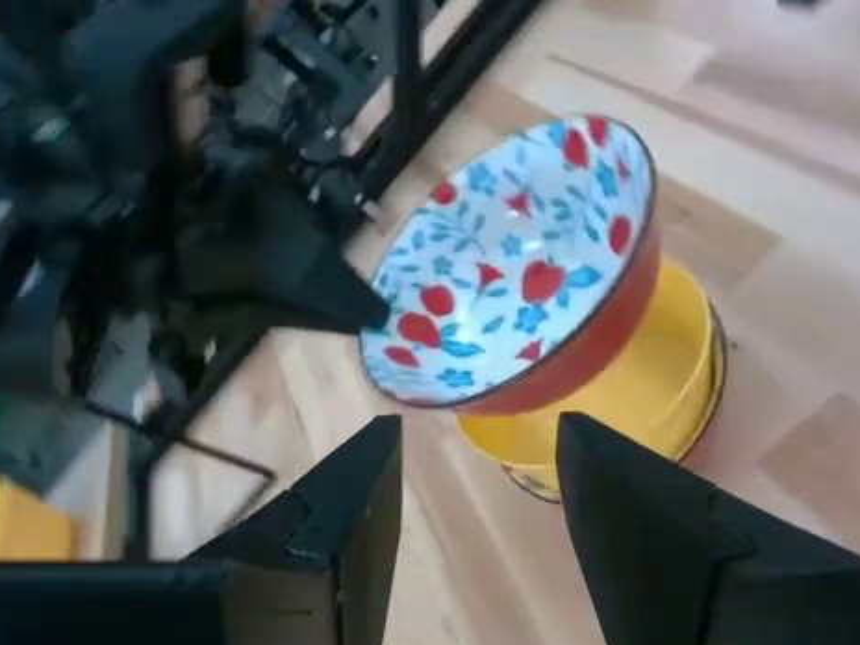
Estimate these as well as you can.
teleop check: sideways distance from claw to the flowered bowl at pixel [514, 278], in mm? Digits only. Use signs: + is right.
+23
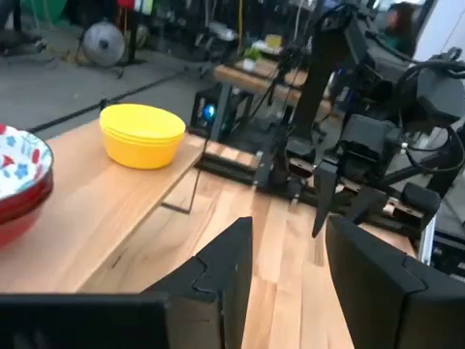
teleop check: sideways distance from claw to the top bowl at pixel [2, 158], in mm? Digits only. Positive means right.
-248
